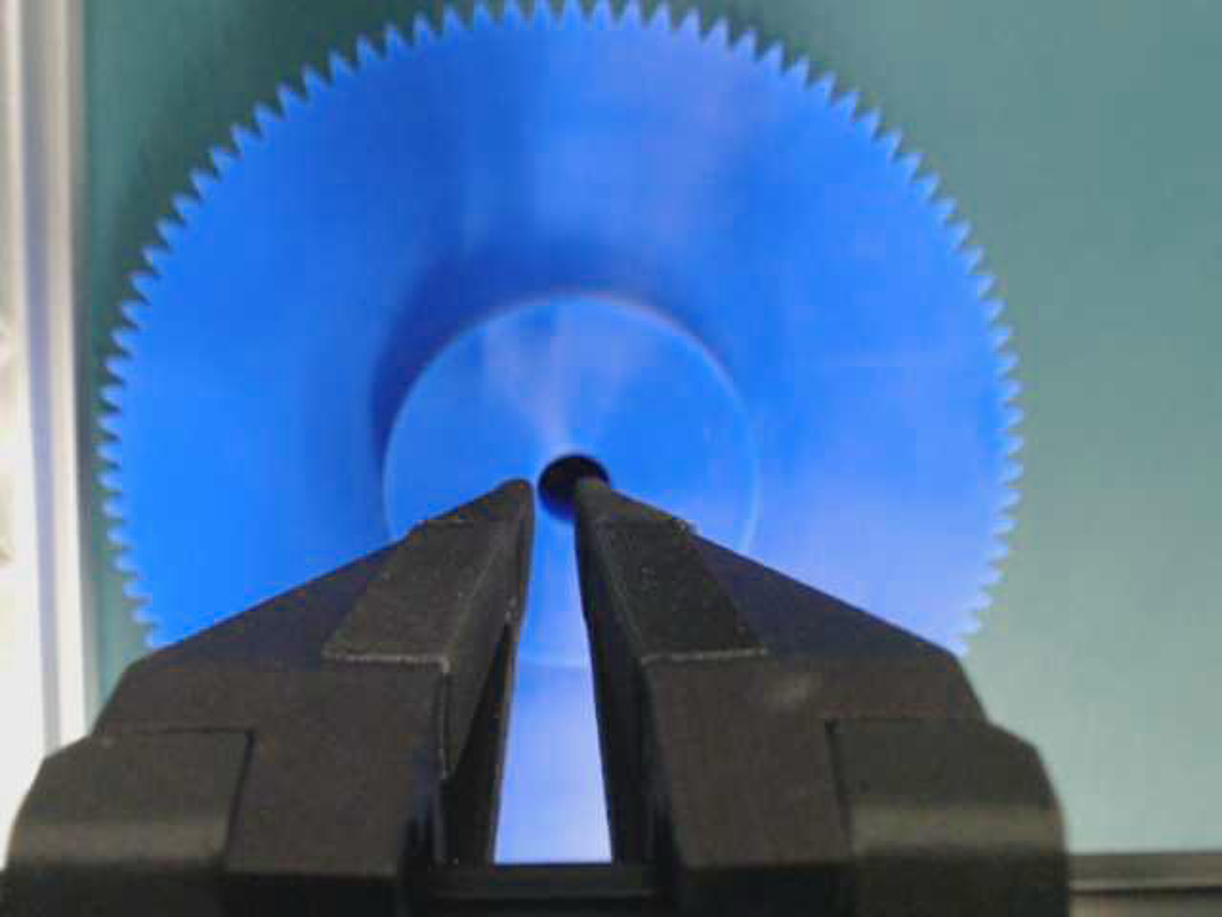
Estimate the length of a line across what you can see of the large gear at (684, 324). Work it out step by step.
Real span: about 15.1 cm
Opposite edges: (129, 322), (1005, 326)
Apparent span = sqrt((1005 - 129)^2 + (326 - 322)^2) = 876 px
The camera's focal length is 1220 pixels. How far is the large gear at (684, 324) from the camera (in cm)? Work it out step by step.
Depth = focal length * real span / apparent span = 1220 * 15.1 / 876 = 21.0 cm
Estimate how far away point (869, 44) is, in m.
0.211
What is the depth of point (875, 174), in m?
0.205
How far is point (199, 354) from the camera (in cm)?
20.4
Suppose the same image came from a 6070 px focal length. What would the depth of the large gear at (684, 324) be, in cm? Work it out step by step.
Depth = focal length * real span / apparent span = 6070 * 15.1 / 876 = 104.6 cm
